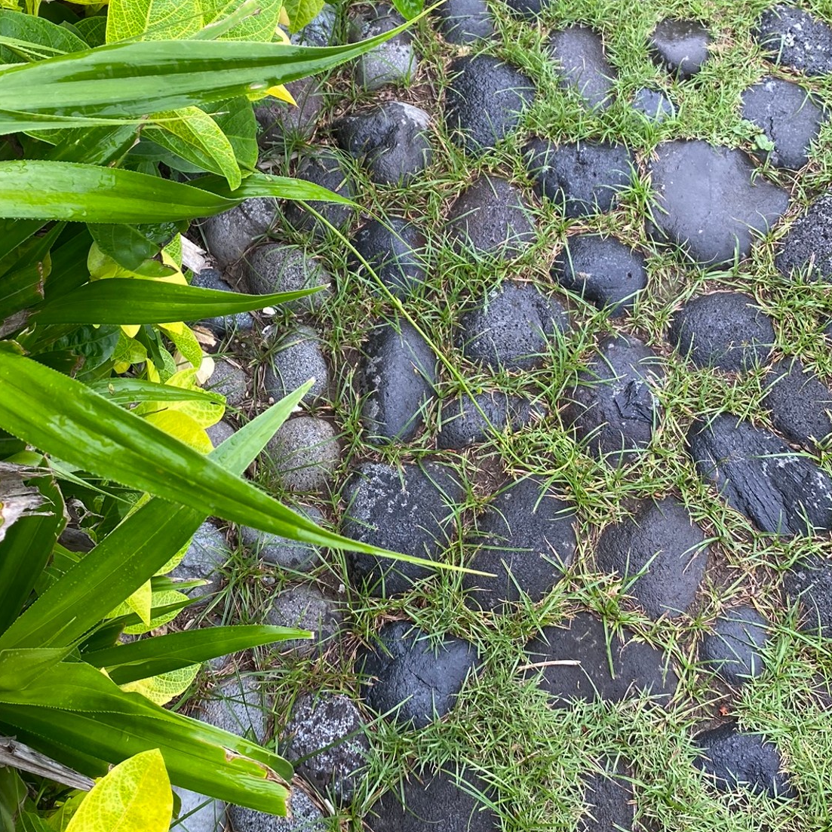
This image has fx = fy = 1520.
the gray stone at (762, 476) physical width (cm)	7.2
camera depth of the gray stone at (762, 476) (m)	1.349
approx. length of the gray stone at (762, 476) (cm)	15.1
